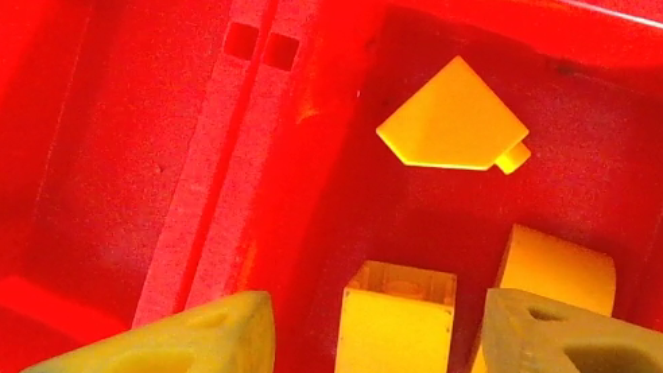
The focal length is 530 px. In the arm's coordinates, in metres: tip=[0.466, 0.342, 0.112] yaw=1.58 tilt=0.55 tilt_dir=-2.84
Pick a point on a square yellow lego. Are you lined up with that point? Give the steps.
Square yellow lego: pixel (395, 347)
Where the gripper would land: (421, 239)
Offset right in the image ~ -0.005 m
Offset up in the image ~ -0.026 m
Image right, in the arm's axes = (cos(yaw), sin(yaw)) = (cos(1.58), sin(1.58)) = (-0.009, 1.000)
Image up, in the arm's axes = (-sin(yaw), cos(yaw)) = (-1.000, -0.009)
Move = offset right * image right + offset up * image up = -0.005 * (-0.009, 1.000) + (-0.026) * (-1.000, -0.009) = (0.026, -0.005) m
Target = tip + move = (0.466, 0.342) + (0.026, -0.005) = (0.492, 0.337) m
Distance to move = sqrt(0.026**2 + (-0.005)**2) = 0.026 m
Lined up (within 0.02 m)? 0.026 >= 0.02, so no
